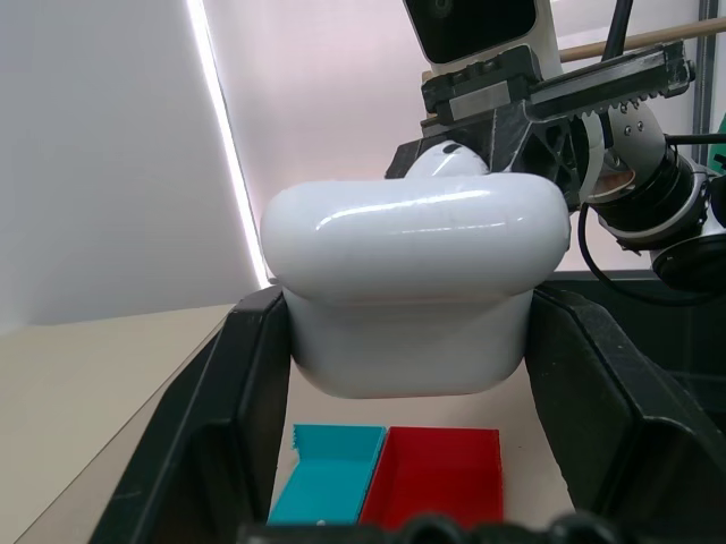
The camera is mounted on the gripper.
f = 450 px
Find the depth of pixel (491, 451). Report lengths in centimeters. roughly 28.4 centimeters
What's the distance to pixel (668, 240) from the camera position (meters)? roughly 0.283 meters
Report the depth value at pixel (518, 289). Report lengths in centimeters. roughly 7.4 centimeters
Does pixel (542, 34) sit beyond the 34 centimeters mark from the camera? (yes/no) no
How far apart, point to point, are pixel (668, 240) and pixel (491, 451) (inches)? roughly 7.0 inches
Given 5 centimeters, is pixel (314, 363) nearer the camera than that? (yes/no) no
